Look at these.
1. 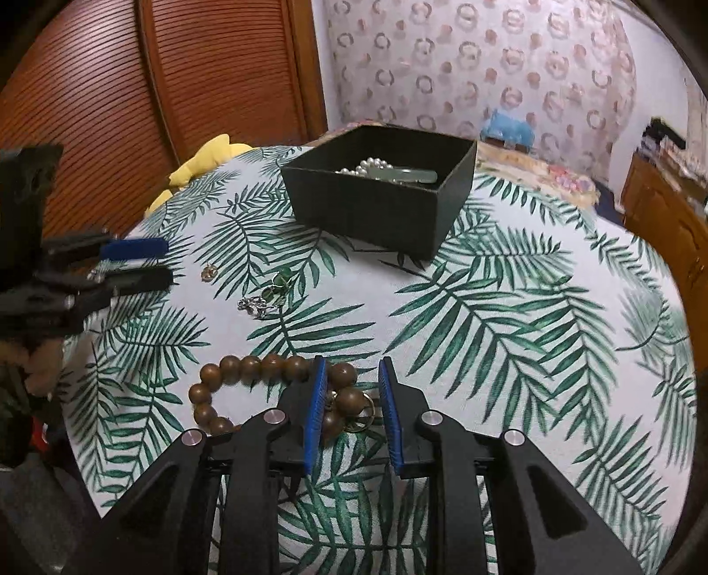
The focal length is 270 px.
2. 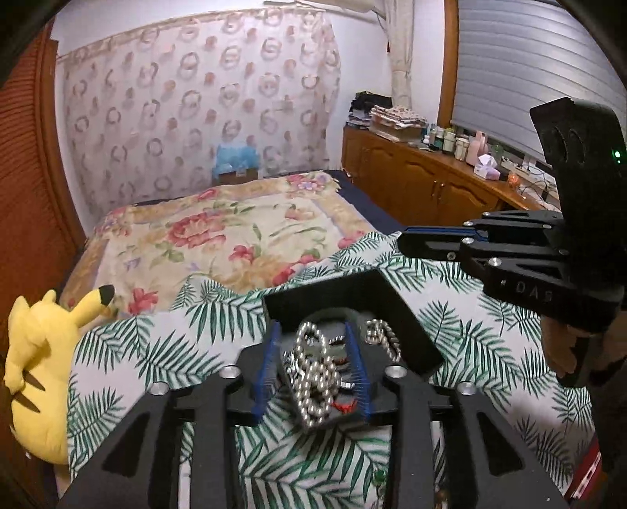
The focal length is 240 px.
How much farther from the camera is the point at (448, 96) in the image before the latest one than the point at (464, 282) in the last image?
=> 44.8 in.
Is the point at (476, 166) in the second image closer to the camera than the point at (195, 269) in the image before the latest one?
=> No.
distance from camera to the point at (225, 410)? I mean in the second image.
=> 2.3 in.
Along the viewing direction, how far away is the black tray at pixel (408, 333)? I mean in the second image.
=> 8.6 in.
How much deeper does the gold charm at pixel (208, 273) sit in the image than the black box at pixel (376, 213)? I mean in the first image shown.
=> 1.3 in.
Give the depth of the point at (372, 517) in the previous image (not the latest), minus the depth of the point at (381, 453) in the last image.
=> -2.6 in.
